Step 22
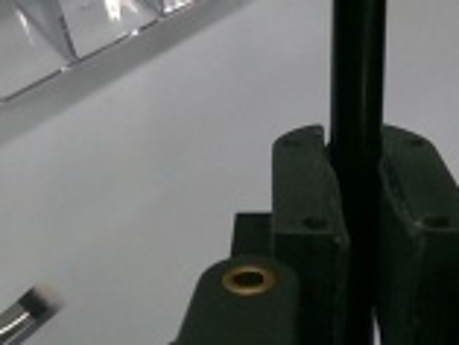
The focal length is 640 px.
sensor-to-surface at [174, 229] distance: 20.9 cm
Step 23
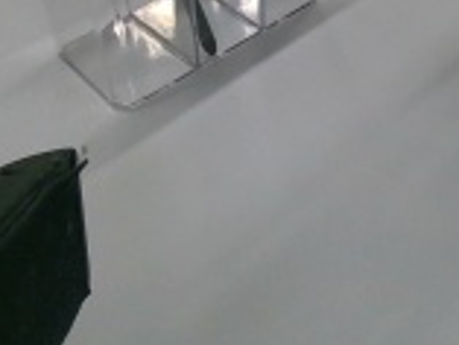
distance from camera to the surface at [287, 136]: 27.4 cm
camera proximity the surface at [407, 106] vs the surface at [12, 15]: the surface at [407, 106]
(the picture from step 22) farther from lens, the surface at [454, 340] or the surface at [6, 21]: the surface at [6, 21]
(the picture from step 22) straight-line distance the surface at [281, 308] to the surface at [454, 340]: 2.3 cm
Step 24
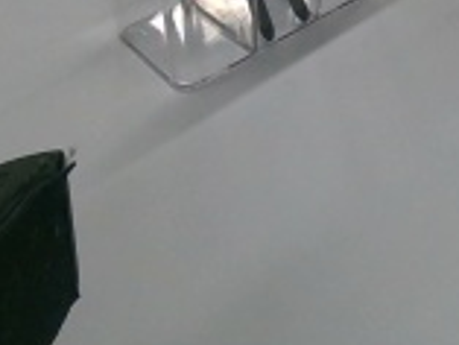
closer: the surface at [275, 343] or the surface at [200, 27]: the surface at [275, 343]
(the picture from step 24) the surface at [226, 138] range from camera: 27.3 cm
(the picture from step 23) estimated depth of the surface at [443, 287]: 22.5 cm
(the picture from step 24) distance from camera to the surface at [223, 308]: 22.1 cm
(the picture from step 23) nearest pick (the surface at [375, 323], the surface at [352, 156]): the surface at [375, 323]
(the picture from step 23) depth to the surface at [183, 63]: 29.1 cm
